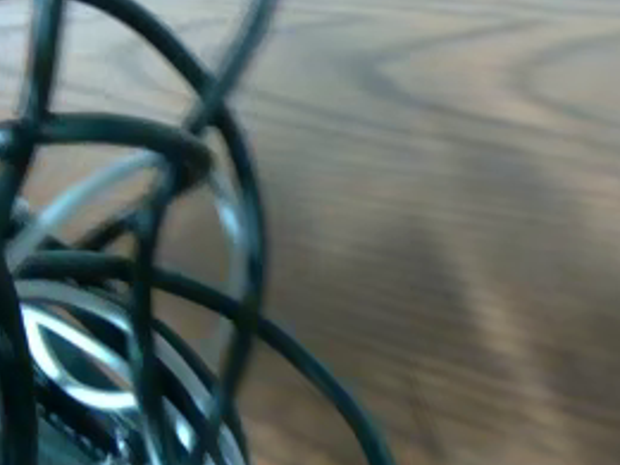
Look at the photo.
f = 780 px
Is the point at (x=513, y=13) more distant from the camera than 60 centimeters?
No
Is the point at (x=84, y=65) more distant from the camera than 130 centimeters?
No
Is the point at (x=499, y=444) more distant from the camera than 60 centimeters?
No
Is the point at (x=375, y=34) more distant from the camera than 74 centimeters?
No
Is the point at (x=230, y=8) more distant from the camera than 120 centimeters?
No
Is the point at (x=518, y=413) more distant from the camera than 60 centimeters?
No
